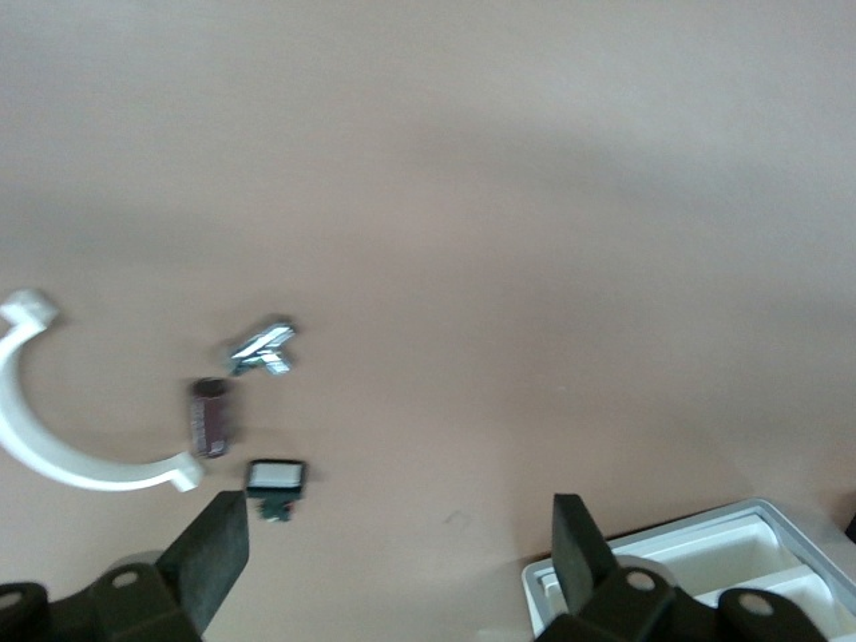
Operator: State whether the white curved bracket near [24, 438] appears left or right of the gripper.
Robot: left
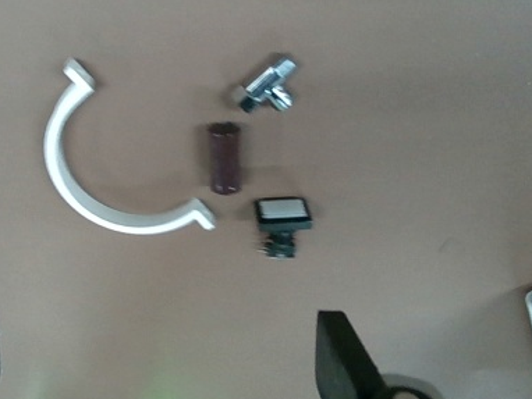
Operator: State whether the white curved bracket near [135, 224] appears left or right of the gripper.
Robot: left
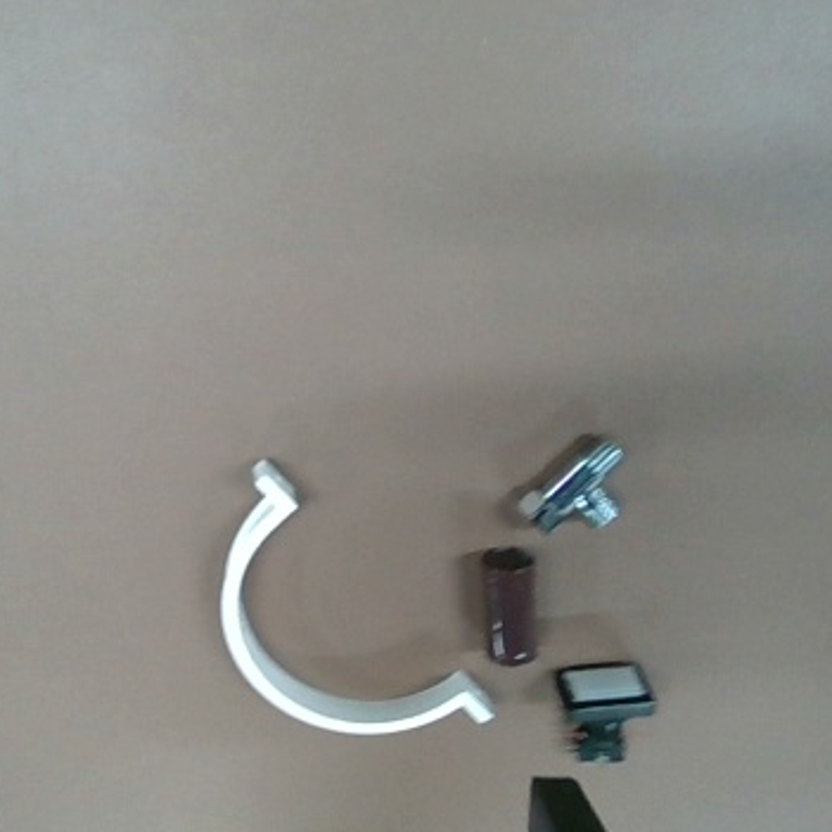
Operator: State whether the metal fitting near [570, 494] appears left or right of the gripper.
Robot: right
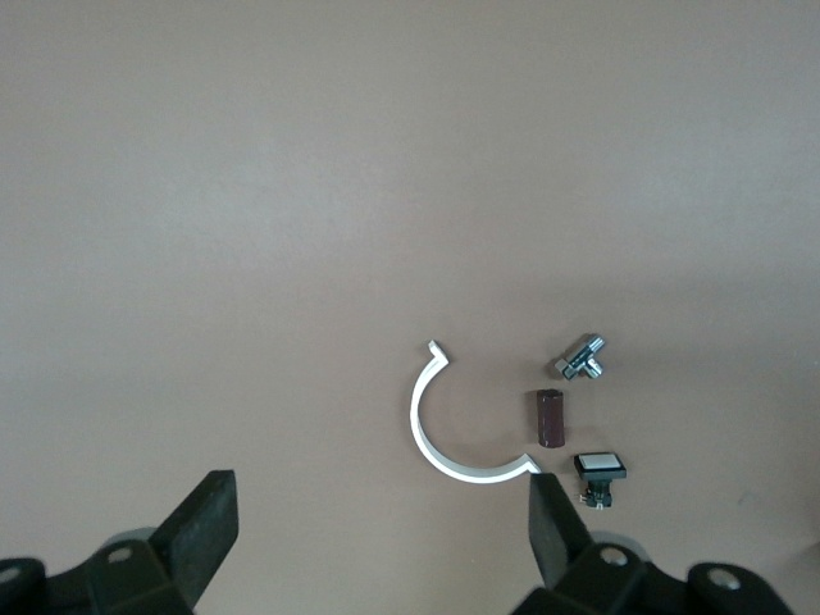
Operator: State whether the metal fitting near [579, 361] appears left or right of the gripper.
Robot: right
